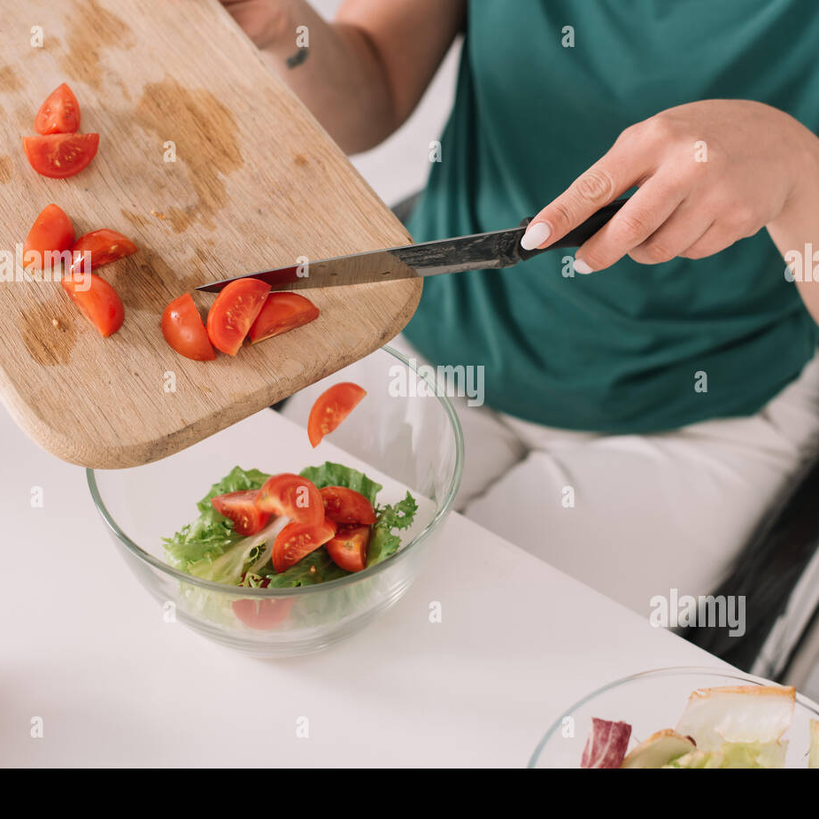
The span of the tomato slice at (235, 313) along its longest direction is 1.8 inches.
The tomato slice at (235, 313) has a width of 1.0 inches.
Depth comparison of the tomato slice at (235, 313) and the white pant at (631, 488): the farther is the white pant.
